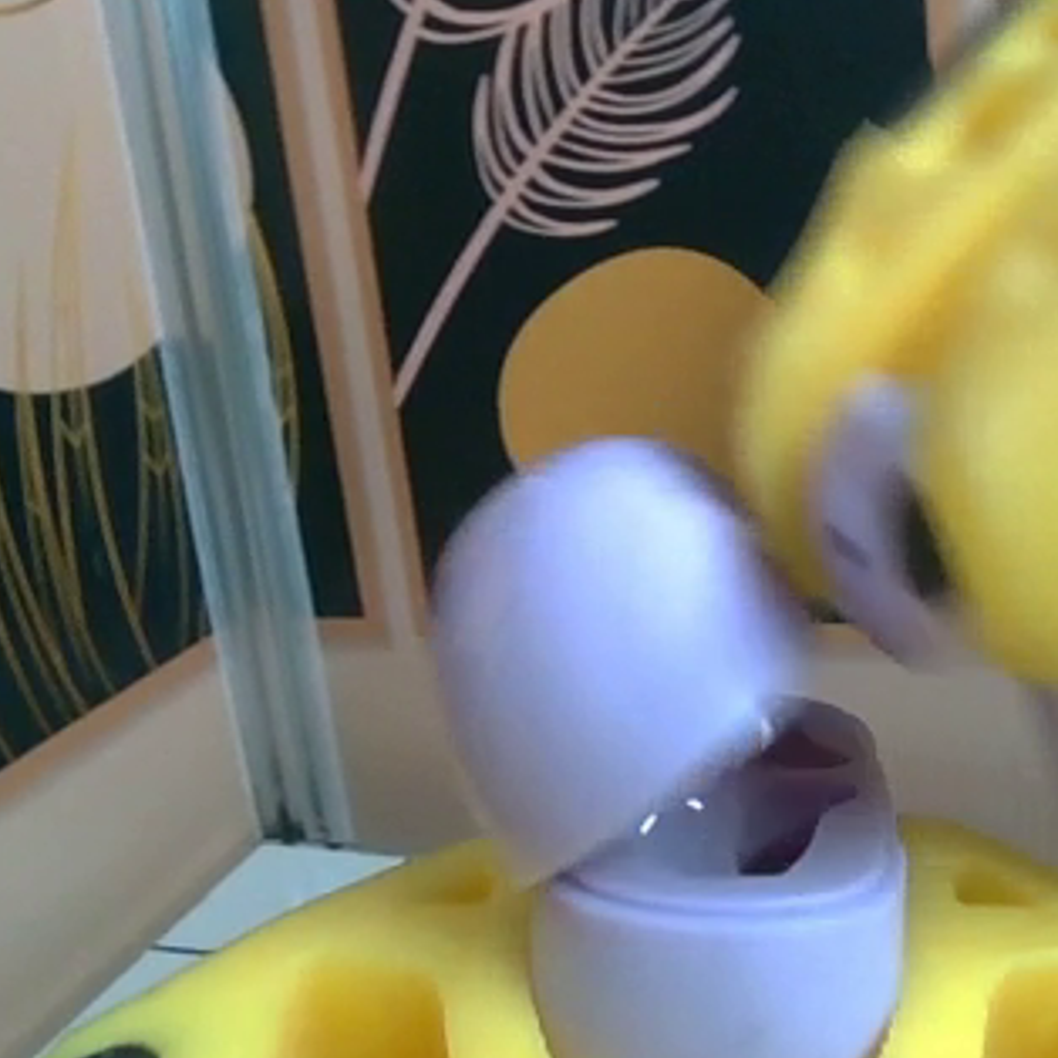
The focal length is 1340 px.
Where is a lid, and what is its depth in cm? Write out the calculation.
Pixel: (614, 618)
Opposite edges: (452, 729), (753, 544)
Span in pixels = √((753 − 452)² + (729 − 544)²) = 353 px
Actual span ≈ 1.9 cm
Depth = focal length × actual span ÷ span in pixels = 1340 × 1.9 ÷ 353 = 7.2 cm
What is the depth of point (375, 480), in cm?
76.6
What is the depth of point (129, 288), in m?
0.72
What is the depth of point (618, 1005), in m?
0.07
